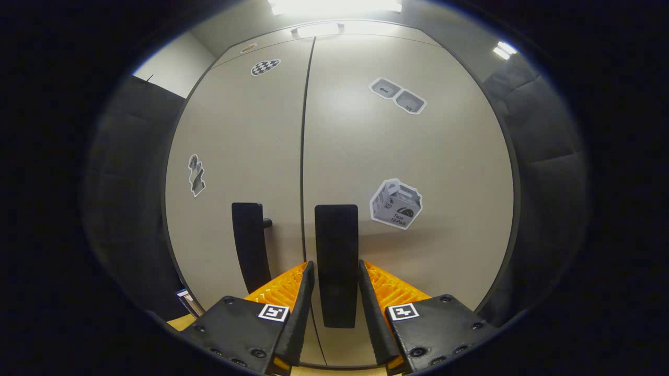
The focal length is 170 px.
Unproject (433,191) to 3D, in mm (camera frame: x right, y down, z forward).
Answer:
(90, 0, 136)

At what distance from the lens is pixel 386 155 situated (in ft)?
0.468

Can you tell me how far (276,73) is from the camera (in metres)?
0.164

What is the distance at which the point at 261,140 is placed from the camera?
158 millimetres

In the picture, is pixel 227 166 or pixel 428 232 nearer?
pixel 428 232

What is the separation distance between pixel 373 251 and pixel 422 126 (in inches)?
5.73

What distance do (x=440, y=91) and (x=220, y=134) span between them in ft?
0.923

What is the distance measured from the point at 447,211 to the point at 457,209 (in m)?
0.013

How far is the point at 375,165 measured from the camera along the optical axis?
0.143m

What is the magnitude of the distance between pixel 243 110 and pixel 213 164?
0.278 ft

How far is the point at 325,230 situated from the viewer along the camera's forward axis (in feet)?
0.360

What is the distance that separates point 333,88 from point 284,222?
16.9 cm

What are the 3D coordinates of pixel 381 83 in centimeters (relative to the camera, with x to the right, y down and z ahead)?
(5.2, -13.8, 14.7)

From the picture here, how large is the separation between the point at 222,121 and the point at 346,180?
18.6cm

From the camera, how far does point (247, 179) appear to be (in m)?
0.157

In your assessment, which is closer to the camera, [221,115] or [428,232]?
[428,232]

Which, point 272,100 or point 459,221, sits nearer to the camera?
point 459,221

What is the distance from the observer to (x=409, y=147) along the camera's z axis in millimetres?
140

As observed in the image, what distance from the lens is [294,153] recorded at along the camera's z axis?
0.152m

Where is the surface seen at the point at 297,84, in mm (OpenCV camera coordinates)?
(-46, -146, 158)

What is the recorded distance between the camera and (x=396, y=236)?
13.8 cm
